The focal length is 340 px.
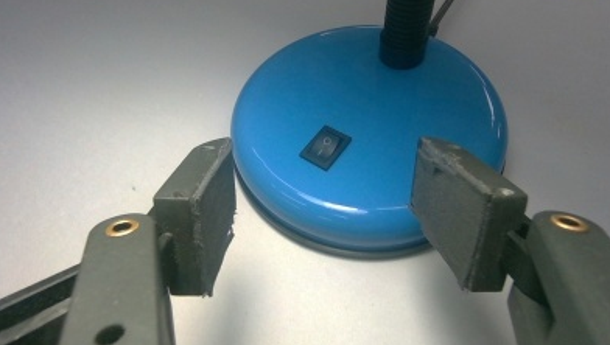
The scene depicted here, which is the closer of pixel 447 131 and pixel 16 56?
pixel 447 131

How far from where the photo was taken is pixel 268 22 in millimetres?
251

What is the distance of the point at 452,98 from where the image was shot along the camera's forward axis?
0.543ft

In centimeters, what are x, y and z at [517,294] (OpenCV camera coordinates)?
(4.5, 2.6, 7.2)

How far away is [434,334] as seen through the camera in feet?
0.441

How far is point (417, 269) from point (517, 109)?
4.43 inches

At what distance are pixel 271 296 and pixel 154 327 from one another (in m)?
0.104

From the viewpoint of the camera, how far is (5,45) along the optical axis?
270 mm

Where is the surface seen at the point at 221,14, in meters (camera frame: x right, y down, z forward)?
(-0.066, -0.125, 0.263)

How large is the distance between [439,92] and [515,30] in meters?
0.107

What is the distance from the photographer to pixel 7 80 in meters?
0.243

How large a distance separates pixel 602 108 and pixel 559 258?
7.07 inches

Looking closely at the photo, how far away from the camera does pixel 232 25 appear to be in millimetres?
254

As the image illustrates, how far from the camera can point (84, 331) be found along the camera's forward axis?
4.7cm

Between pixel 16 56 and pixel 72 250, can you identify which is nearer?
pixel 72 250

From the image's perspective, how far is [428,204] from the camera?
3.82 inches

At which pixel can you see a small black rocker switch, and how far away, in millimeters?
[326,149], 155 millimeters
